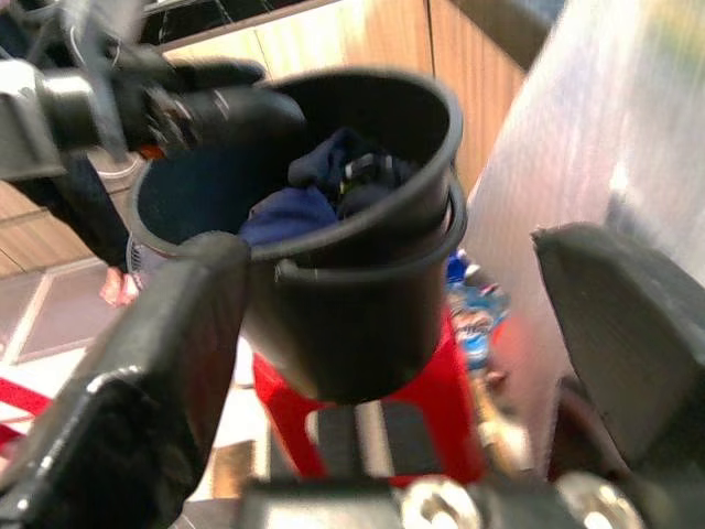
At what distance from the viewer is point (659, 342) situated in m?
0.064

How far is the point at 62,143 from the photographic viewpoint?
0.246 metres

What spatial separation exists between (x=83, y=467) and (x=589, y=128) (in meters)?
0.283

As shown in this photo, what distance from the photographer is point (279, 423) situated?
2.231 ft

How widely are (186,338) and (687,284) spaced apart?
76 mm

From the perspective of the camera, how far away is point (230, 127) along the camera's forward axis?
0.286 m

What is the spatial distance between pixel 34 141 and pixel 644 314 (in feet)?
0.919

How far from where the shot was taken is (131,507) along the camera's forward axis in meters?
0.066

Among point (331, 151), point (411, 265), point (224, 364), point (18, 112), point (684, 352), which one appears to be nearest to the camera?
point (684, 352)

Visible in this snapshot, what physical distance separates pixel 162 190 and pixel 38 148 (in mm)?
88

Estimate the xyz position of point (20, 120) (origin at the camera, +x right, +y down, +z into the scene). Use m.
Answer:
(-0.169, -0.071, 0.226)

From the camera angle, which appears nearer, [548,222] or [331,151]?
[548,222]

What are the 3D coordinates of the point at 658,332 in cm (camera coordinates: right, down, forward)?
(4.4, 1.0, 6.4)

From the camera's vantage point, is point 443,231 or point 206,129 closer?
point 206,129

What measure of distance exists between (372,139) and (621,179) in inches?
10.82

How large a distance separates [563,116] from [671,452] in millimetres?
256

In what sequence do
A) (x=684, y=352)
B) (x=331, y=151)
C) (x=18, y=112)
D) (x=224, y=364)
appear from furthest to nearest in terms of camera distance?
(x=331, y=151)
(x=18, y=112)
(x=224, y=364)
(x=684, y=352)

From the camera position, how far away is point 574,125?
0.883 ft

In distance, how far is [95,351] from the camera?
64 millimetres

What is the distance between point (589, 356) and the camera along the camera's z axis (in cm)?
8.5

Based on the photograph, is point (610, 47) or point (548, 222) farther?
point (548, 222)

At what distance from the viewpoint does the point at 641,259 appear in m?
0.073

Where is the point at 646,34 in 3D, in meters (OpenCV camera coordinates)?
(0.138, -0.106, 0.209)
